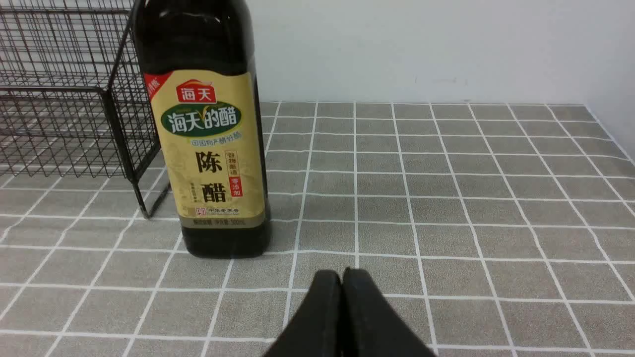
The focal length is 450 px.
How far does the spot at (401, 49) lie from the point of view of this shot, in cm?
about 54.6 centimeters

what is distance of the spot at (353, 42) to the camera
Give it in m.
about 0.542 meters

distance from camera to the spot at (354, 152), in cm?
about 48.2 centimeters

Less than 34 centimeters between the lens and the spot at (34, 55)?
no

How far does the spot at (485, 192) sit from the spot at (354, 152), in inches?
about 5.4 inches

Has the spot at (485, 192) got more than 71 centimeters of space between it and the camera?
no

